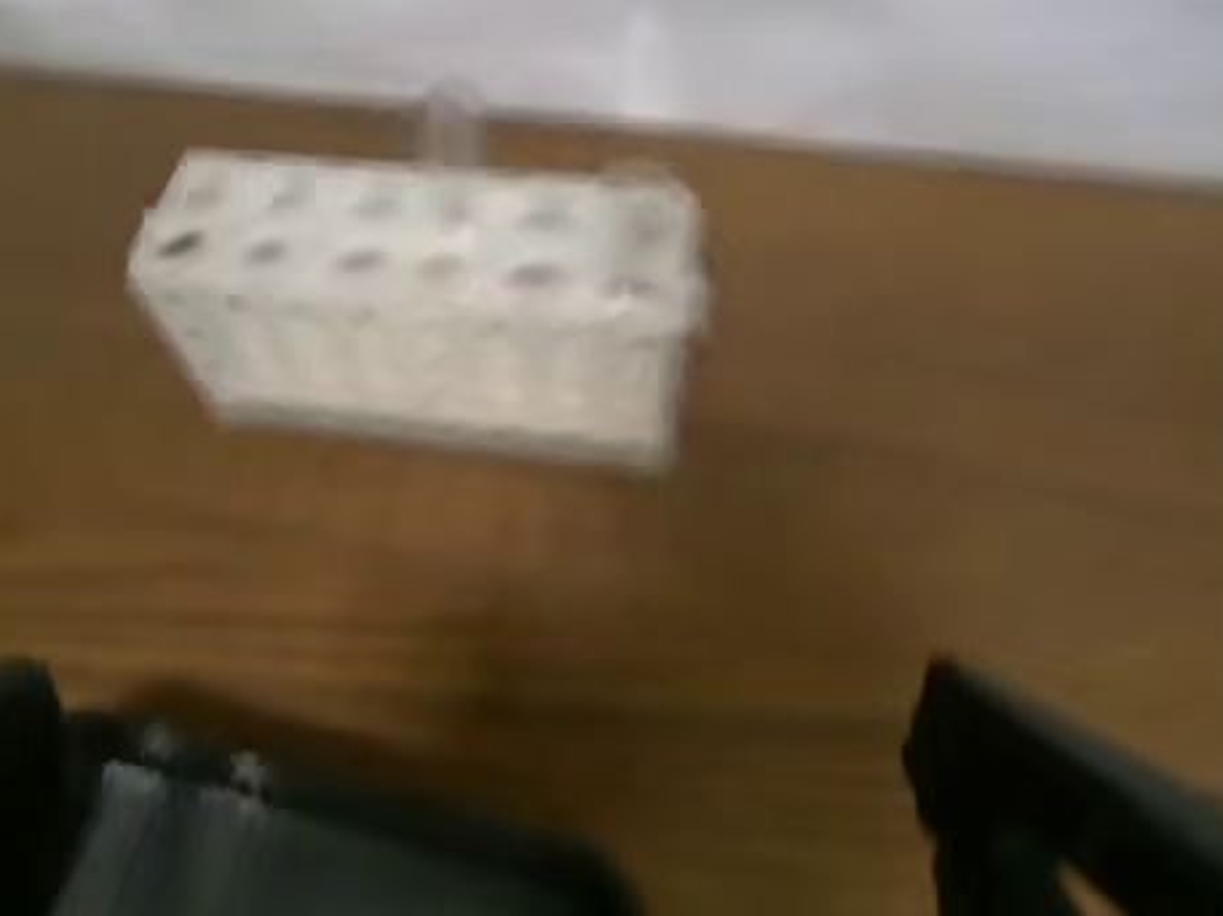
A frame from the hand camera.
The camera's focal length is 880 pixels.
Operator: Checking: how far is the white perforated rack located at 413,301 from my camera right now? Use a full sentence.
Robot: From where the picture was taken, the white perforated rack located at 413,301 is about 10.8 in away.
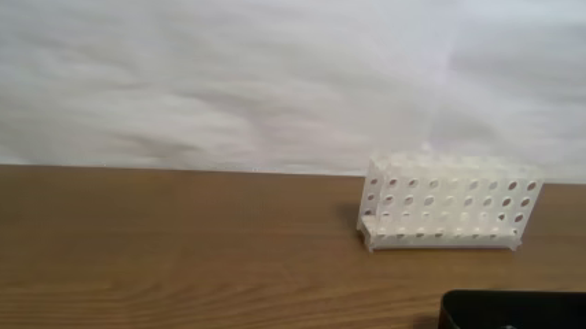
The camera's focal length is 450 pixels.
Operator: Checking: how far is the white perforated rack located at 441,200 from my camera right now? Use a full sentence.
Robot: From where the picture was taken, the white perforated rack located at 441,200 is about 18.2 in away.
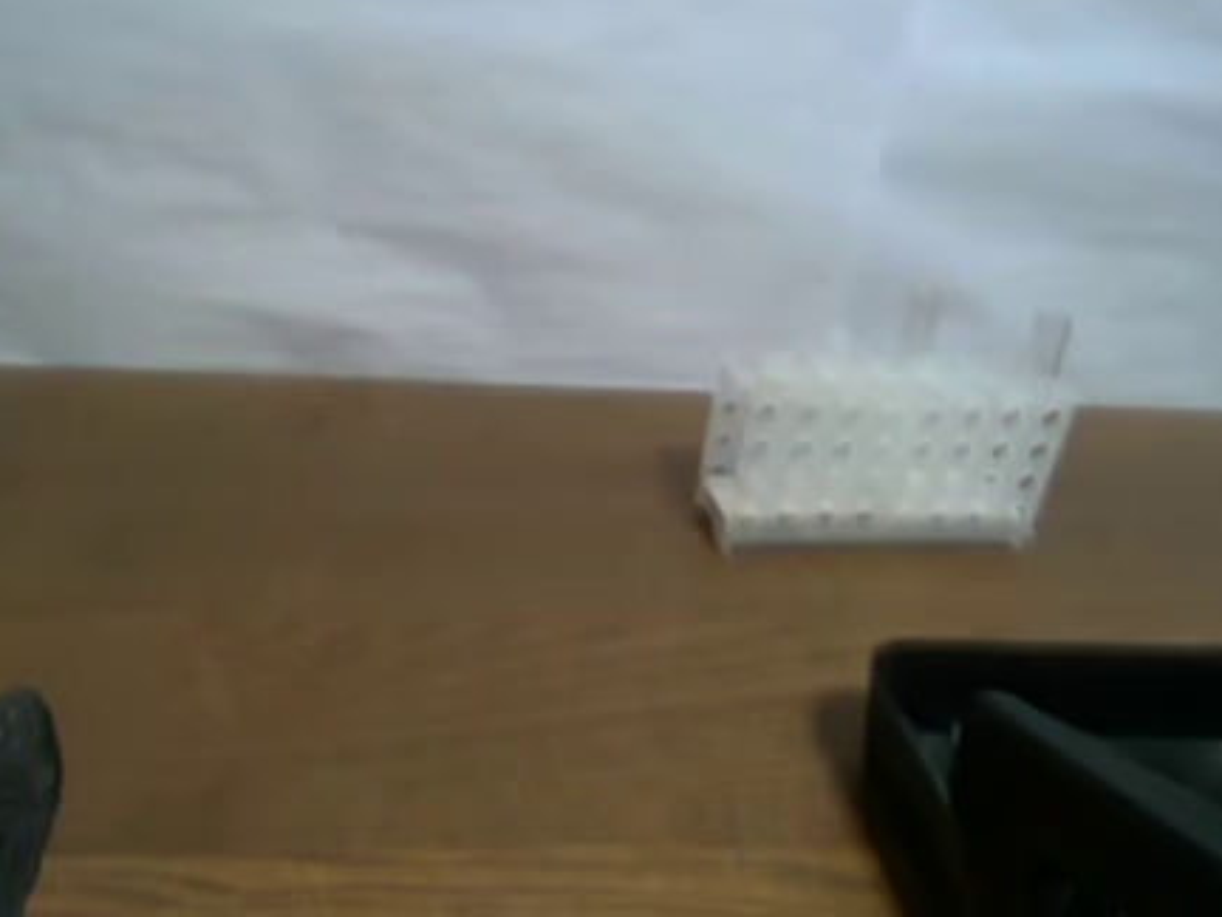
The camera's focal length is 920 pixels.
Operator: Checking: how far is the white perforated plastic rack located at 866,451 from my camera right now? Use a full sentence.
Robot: From where the picture was taken, the white perforated plastic rack located at 866,451 is about 18.4 in away.
